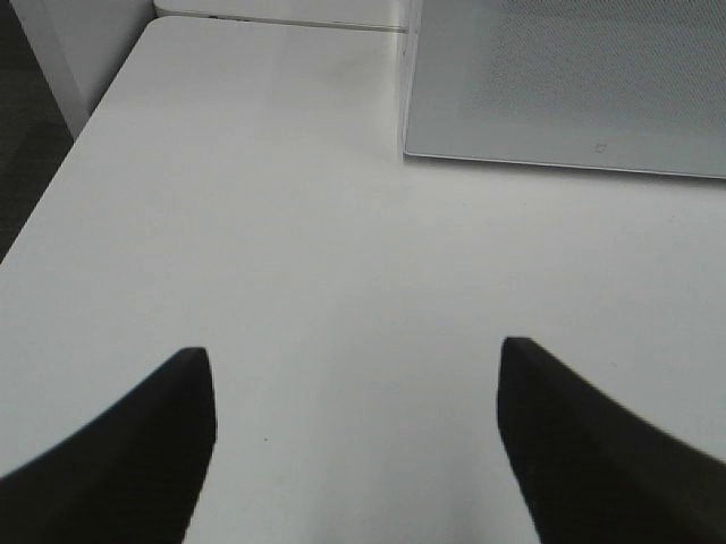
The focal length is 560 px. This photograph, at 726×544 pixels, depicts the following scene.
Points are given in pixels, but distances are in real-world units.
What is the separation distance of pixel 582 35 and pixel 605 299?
0.662 ft

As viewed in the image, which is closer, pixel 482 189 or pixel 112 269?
pixel 112 269

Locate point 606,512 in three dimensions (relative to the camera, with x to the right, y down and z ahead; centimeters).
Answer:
(3.3, 3.6, 7.6)

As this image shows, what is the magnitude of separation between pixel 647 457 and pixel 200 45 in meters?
0.692

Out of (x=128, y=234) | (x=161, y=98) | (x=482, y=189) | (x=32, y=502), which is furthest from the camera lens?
(x=161, y=98)

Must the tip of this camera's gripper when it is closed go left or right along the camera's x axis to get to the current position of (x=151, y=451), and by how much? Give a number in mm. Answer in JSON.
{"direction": "left", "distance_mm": 32}

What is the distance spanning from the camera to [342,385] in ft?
1.283

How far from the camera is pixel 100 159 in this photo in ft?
1.763

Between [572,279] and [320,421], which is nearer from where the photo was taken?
[320,421]

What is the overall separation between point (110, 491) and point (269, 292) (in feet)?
1.213

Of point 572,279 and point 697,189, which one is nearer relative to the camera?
point 572,279

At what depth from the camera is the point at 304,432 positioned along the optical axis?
0.369 m

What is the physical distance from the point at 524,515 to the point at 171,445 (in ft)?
0.998

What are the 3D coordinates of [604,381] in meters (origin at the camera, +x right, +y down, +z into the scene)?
(0.171, 0.094, 0.397)

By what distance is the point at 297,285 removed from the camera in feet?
1.465

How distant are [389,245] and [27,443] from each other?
11.50 inches

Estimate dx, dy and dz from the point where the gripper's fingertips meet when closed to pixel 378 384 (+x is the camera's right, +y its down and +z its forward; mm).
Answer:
(12, 65, 272)

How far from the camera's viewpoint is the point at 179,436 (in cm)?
9.9

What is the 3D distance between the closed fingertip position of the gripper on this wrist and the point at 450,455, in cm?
26.8

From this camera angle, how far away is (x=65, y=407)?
0.375 m

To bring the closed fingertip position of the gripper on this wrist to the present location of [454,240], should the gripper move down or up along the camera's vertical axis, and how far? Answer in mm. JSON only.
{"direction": "up", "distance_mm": 37}

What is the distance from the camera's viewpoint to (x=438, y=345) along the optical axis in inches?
16.31

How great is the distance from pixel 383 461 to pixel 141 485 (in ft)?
0.971

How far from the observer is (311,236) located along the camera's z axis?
481 mm

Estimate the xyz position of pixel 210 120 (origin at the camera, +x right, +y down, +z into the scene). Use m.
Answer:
(-0.155, -0.131, 0.579)

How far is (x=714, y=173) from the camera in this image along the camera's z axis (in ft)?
1.689

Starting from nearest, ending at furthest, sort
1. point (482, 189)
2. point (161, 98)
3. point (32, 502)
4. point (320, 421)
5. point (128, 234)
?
point (32, 502) < point (320, 421) < point (128, 234) < point (482, 189) < point (161, 98)
